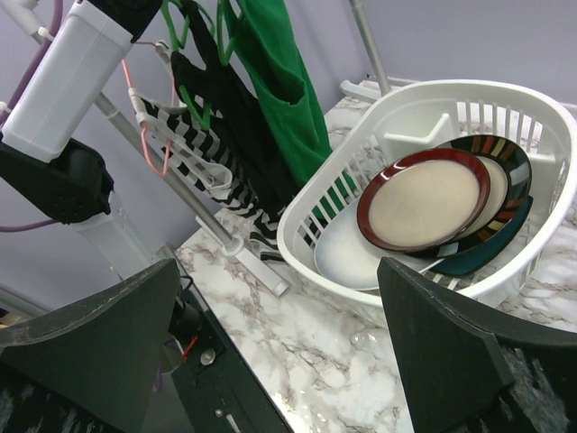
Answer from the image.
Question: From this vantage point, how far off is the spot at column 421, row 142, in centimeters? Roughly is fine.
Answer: 60cm

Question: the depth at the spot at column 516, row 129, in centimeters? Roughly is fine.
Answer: 54cm

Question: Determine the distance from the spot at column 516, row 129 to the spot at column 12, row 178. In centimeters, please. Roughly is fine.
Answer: 67cm

